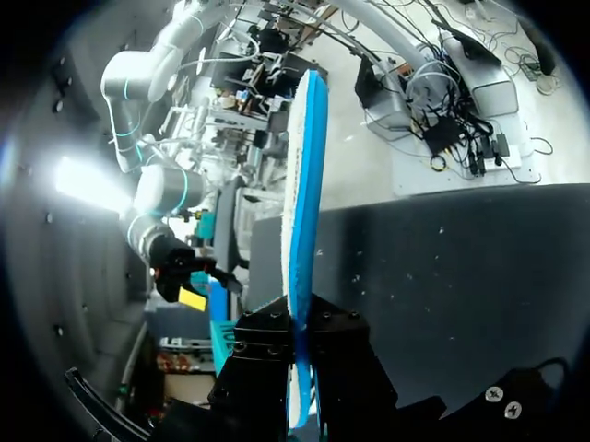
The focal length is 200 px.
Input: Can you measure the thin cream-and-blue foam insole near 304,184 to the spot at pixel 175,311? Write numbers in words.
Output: one hundred ninety centimetres
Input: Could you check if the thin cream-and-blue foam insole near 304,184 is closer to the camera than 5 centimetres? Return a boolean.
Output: false
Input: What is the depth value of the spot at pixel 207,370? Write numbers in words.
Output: two hundred eighty-four centimetres
